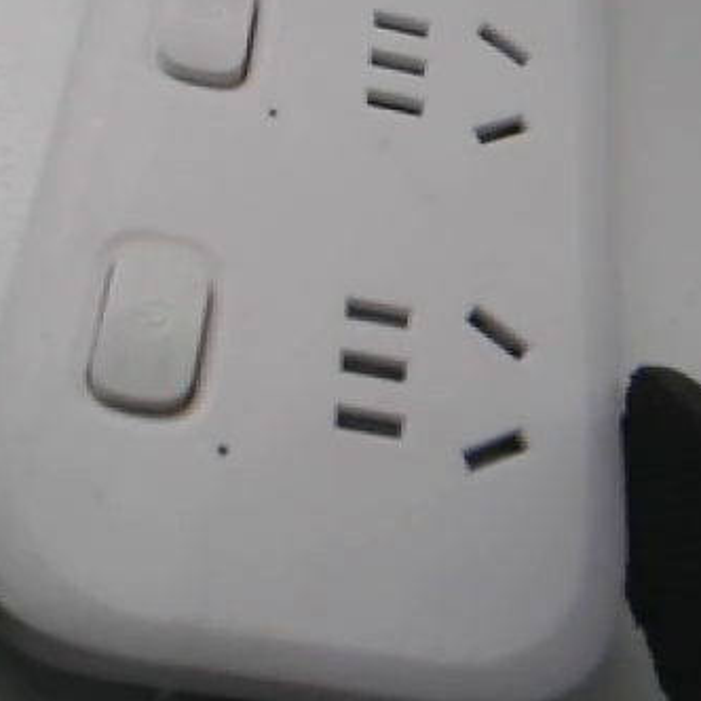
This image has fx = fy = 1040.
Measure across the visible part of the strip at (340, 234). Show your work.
Real size ~ 6.3 cm
Edges: (26, 234), (609, 234)
Size in the image = 609 - 26 = 583 px
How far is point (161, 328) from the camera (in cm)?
9.9
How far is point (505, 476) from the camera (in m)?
0.100
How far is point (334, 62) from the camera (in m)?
0.116
